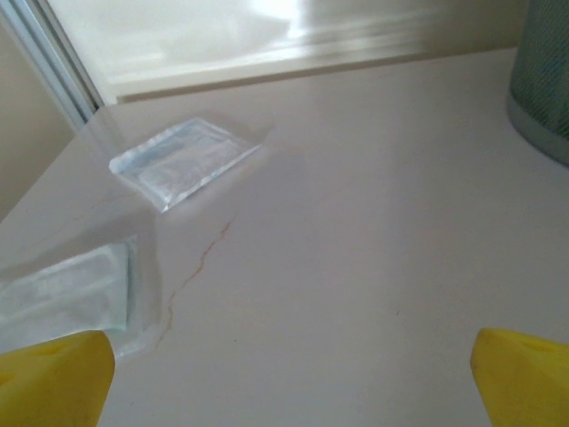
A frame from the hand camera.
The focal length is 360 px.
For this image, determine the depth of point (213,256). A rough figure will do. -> Roughly 9 inches.
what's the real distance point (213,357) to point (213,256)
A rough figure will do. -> It's about 3 inches.
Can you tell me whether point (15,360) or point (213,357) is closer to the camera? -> It's point (15,360).
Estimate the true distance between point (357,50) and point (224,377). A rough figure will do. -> They're about 15 inches apart.
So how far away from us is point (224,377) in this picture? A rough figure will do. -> Depth: 7 inches.
